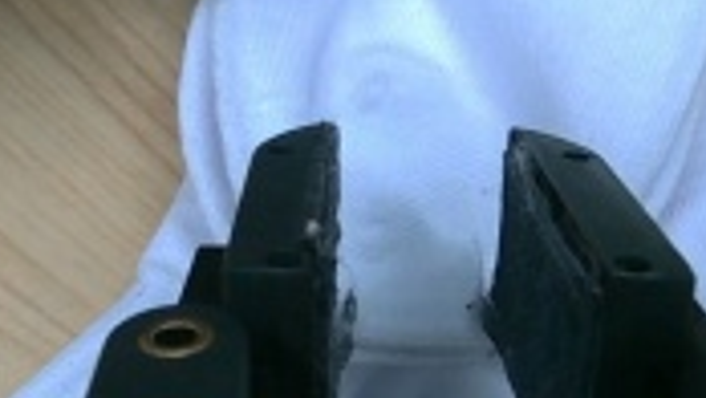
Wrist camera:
<question>Let me know the depth of the spot at pixel (533, 359). [centimeters]</question>
<answer>roughly 8.9 cm</answer>
<question>closer to camera: the spot at pixel (691, 253) or the spot at pixel (561, 217)?</question>
<answer>the spot at pixel (561, 217)</answer>
<question>Is the spot at pixel (273, 379) in front of the spot at pixel (683, 79), as seen from the camera? (yes/no)</question>
<answer>yes</answer>
<question>Between the spot at pixel (643, 298) and the spot at pixel (395, 387), which is further from where the shot was taken?</question>
<answer>the spot at pixel (395, 387)</answer>
<question>How much distance lies between the spot at pixel (561, 217) and the spot at pixel (683, 79), point to point? [centimeters]</question>
<answer>roughly 4.2 cm</answer>
